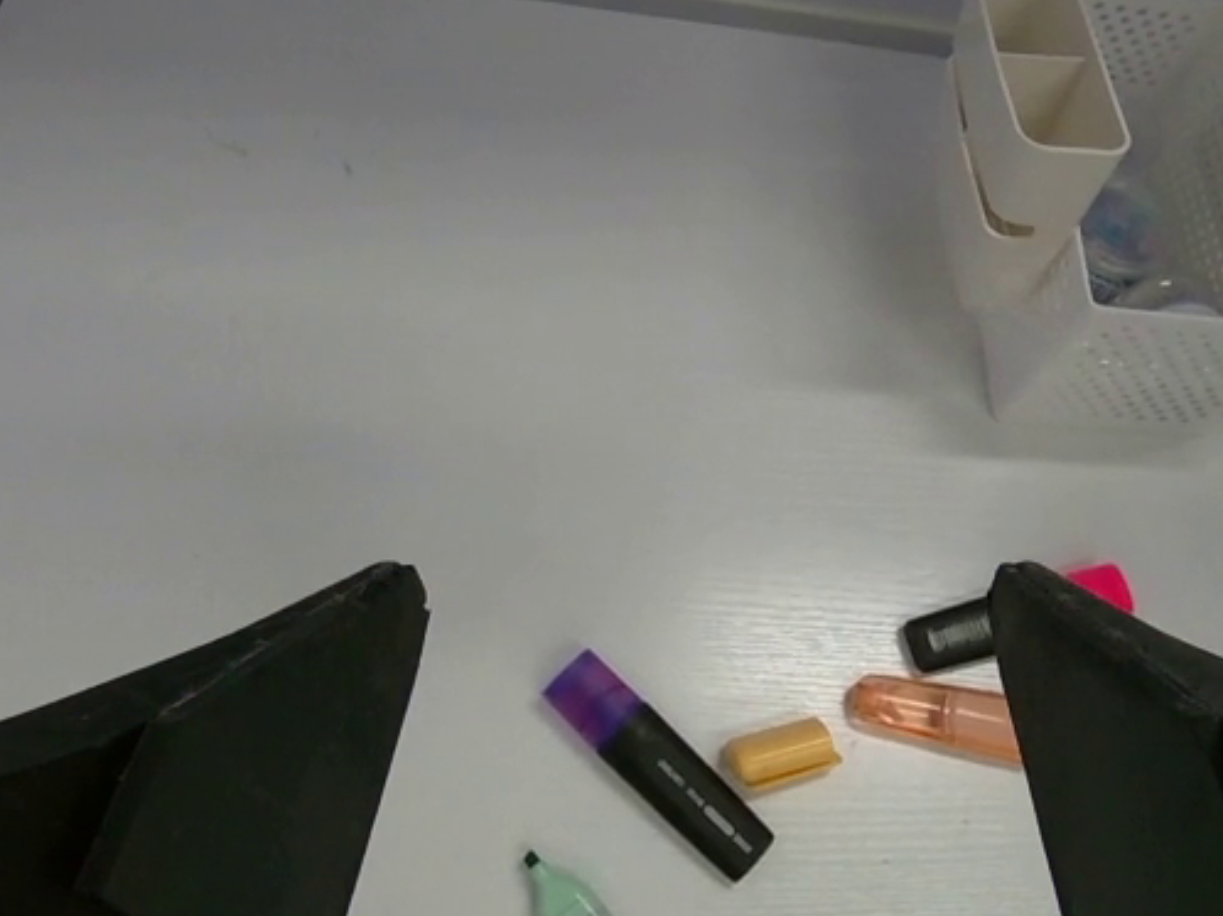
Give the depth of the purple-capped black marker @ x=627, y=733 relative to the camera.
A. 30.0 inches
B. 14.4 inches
B
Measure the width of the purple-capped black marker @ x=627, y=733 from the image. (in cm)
2.6 centimeters
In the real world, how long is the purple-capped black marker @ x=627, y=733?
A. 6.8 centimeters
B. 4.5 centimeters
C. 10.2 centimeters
C
